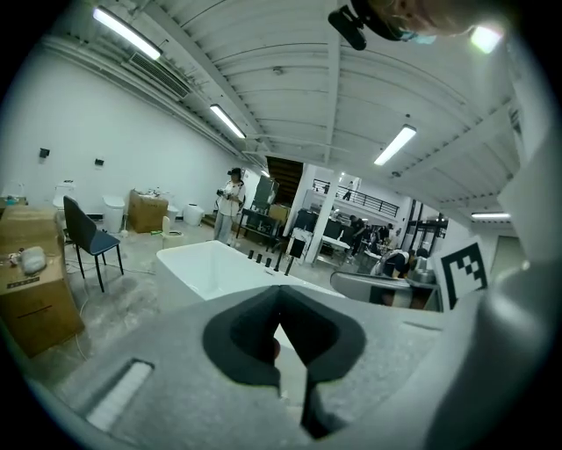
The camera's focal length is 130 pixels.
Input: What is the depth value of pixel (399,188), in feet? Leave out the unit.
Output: 9.4
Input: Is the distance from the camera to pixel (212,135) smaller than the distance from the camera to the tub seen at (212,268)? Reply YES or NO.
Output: NO
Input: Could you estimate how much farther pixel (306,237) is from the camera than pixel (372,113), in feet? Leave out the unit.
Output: 5.4
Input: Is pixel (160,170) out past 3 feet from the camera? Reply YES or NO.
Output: YES
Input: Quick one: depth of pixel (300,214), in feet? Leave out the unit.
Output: 12.8
